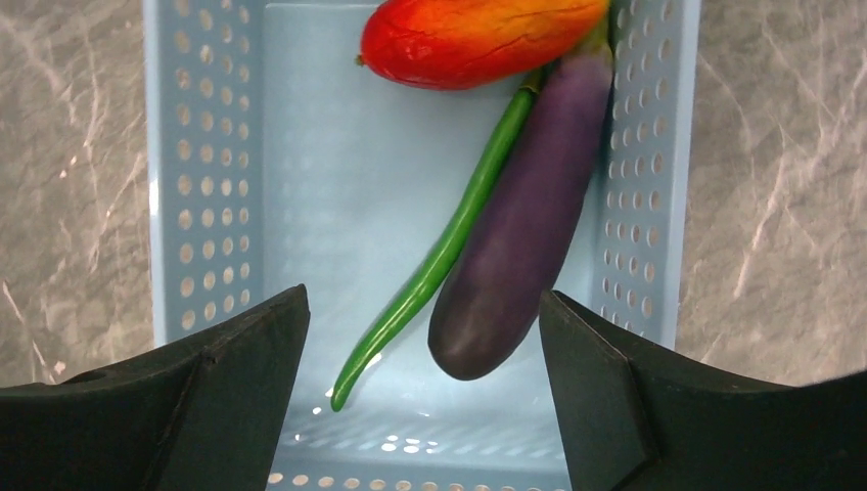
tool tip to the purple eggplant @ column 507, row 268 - 0.073 meters
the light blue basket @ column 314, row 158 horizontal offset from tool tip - left 0.067 meters
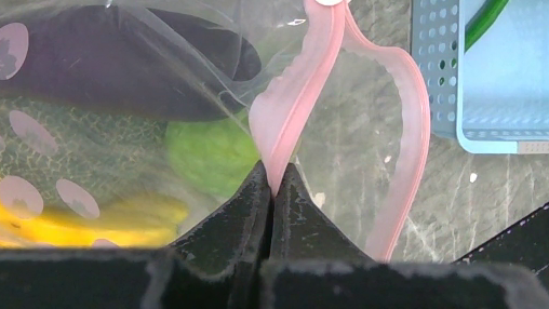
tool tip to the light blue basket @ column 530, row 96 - 0.447 meters
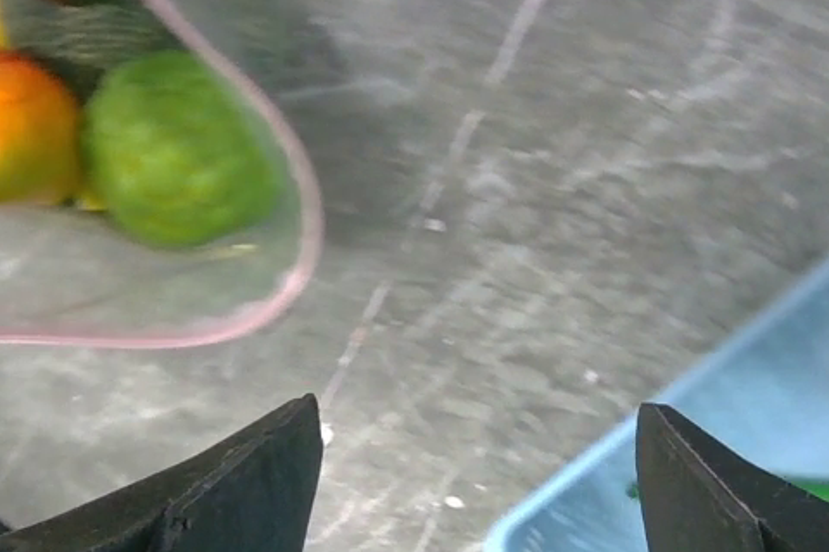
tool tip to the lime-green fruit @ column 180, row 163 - 0.173 meters
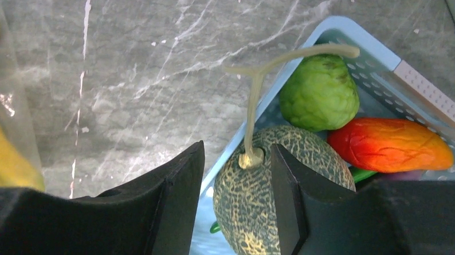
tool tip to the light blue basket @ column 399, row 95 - 0.157 meters
